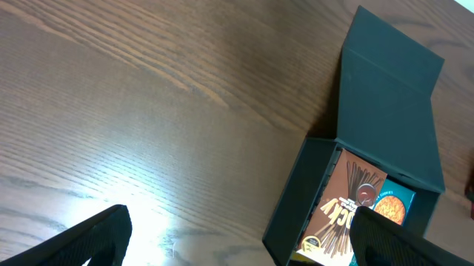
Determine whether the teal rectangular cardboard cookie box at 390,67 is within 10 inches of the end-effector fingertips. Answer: nope
